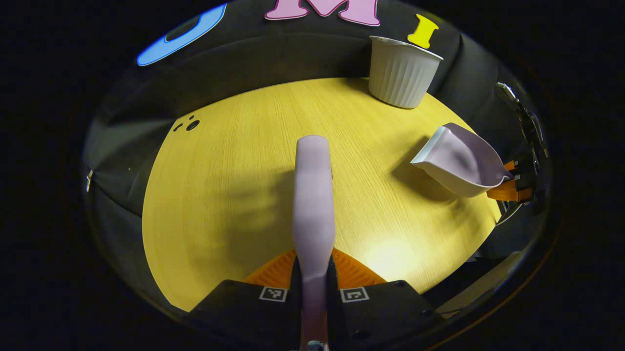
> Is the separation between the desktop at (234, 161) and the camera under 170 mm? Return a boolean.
false
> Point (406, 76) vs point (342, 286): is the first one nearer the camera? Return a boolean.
false
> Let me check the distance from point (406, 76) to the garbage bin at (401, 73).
14 mm
